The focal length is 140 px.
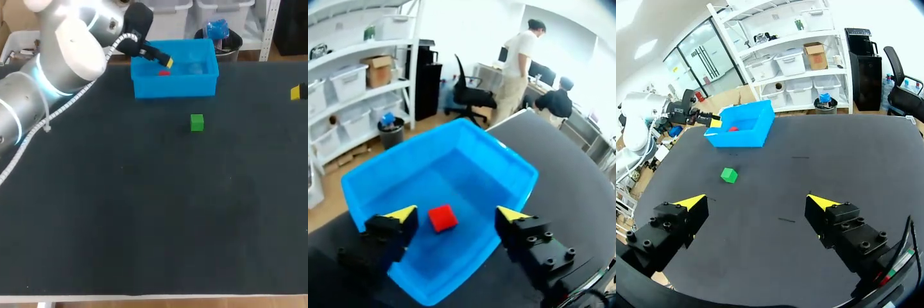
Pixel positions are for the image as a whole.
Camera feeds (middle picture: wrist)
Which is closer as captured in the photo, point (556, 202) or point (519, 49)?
point (556, 202)

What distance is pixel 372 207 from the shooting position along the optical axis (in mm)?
159

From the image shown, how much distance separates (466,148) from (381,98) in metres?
1.315

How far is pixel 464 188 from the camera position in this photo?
8.90 inches

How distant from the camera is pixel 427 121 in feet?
5.373

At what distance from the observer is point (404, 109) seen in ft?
4.462

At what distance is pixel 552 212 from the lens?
22.1cm

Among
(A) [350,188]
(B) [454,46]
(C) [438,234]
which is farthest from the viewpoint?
(B) [454,46]

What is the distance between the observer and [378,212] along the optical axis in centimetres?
15.8

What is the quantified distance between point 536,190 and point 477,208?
14.7 cm

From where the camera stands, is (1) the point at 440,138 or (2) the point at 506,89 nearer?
(1) the point at 440,138

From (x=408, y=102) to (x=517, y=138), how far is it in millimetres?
1186

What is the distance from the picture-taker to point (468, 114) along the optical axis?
1.693 m

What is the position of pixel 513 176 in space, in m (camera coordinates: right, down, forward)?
(0.089, 0.037, 0.218)

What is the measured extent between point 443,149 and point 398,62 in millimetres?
1476

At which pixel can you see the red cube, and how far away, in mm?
(442, 217), 155 mm

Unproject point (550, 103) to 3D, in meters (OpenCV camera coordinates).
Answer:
(0.964, -0.557, 1.171)

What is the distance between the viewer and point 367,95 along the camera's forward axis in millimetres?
792
